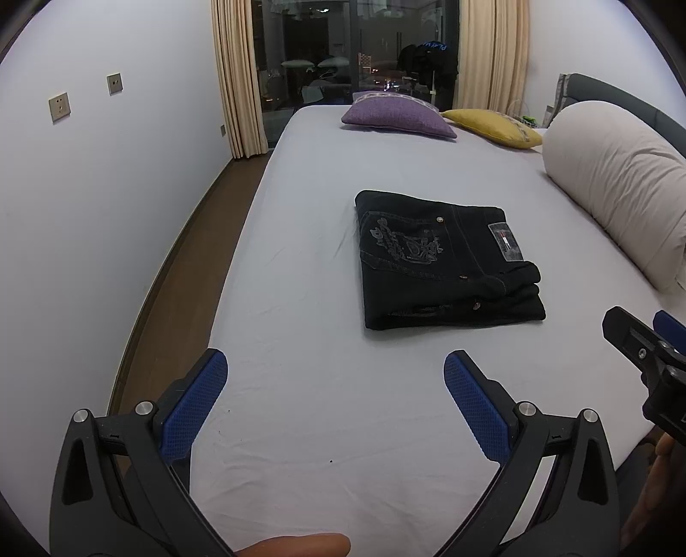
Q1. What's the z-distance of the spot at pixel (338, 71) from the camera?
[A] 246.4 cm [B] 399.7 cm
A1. A

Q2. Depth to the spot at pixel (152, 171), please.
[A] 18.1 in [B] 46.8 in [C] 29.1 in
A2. B

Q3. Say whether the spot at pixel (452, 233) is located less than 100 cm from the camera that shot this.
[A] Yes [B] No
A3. A

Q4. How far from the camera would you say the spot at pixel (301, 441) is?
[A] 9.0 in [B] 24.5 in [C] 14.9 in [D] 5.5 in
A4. A

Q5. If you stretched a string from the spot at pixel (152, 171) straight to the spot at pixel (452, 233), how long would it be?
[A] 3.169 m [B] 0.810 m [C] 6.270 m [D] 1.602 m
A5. D

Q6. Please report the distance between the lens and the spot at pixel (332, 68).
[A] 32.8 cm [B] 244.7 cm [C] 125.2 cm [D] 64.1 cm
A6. B

